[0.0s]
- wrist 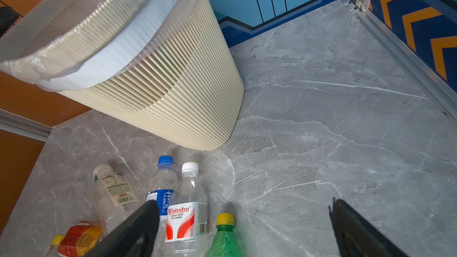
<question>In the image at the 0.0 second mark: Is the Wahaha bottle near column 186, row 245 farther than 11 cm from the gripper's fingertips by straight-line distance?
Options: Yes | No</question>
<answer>Yes</answer>
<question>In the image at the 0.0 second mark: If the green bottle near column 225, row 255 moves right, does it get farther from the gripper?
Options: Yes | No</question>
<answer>No</answer>
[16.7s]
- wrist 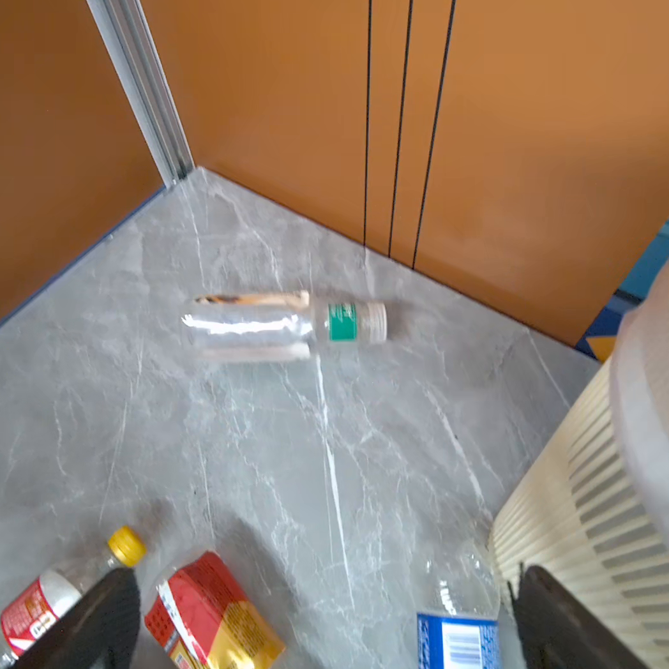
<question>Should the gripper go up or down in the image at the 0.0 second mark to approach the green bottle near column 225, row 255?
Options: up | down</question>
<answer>down</answer>
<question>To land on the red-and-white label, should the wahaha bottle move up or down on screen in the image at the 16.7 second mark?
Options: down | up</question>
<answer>down</answer>
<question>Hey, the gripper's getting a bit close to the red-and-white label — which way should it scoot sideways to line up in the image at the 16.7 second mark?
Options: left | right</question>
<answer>left</answer>
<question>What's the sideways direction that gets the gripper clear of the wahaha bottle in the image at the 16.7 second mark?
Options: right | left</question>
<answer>right</answer>
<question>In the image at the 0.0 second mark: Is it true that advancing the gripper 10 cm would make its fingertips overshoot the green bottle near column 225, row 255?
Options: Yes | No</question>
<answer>Yes</answer>
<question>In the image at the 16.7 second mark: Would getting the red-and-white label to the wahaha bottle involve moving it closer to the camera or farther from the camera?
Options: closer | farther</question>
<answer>farther</answer>
